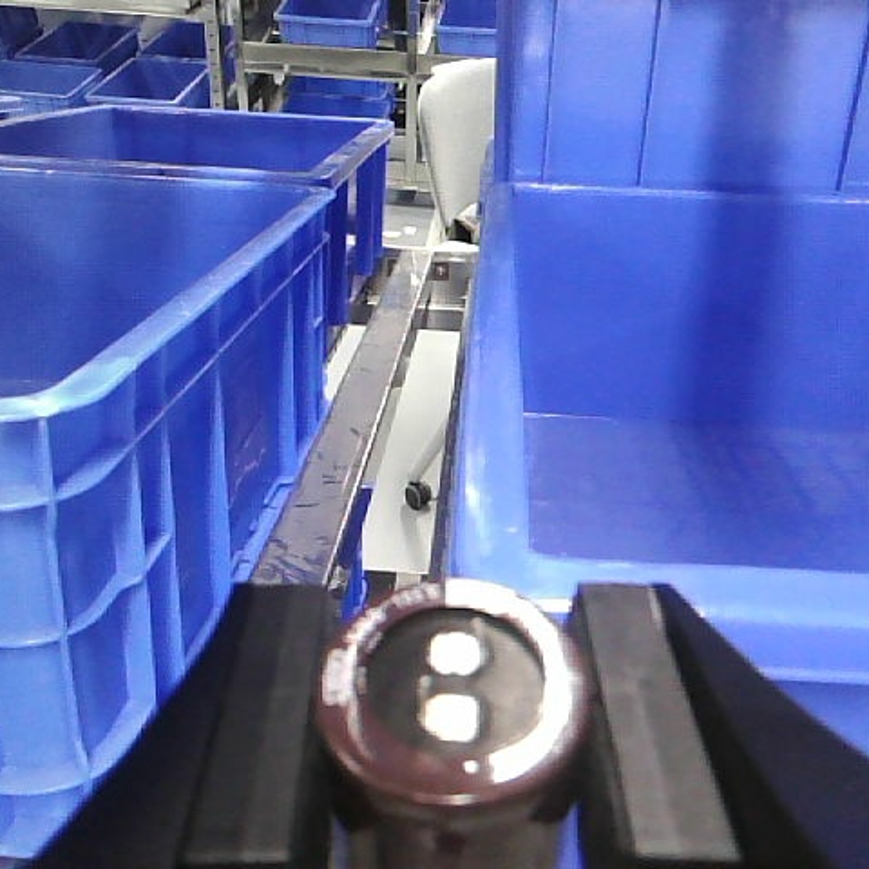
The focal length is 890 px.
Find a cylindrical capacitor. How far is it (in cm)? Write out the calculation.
Pixel: (453, 692)
Endpoints: (319, 724), (583, 724)
Apparent size = 583 − 319 = 264 px
Physical size ≈ 2.5 cm
Distance = focal length × physical size / apparent size = 890 × 2.5 / 264 = 8.4 cm
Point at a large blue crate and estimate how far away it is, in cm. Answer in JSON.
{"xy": [91, 388], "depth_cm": 25.3}
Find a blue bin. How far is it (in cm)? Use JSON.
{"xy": [75, 140], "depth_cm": 92.2}
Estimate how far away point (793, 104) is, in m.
0.57
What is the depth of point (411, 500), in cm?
170.5
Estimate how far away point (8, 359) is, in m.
0.66
